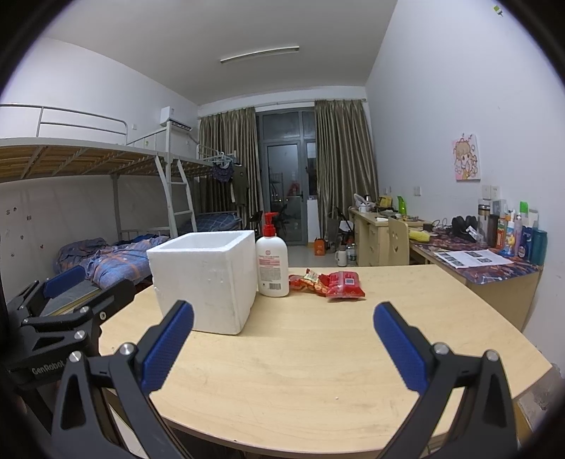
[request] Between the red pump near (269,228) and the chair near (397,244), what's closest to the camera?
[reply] the red pump
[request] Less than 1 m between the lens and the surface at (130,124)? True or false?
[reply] False.
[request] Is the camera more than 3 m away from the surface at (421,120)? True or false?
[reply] False.
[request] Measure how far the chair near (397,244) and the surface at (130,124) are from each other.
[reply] Just about 3.4 m.
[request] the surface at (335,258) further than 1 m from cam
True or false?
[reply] True.
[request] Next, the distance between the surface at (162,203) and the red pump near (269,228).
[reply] It comes to 3.2 m.
